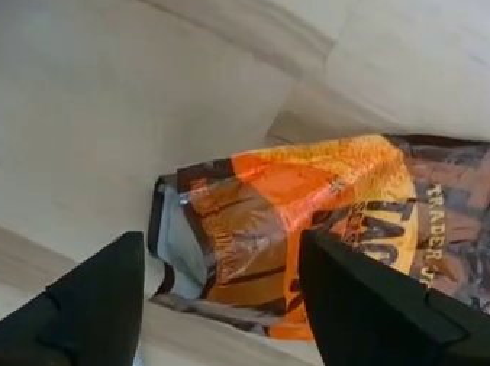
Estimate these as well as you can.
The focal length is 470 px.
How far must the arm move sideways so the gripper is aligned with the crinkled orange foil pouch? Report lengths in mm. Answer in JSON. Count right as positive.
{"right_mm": 36}
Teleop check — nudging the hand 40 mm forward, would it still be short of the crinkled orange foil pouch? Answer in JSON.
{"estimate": false}
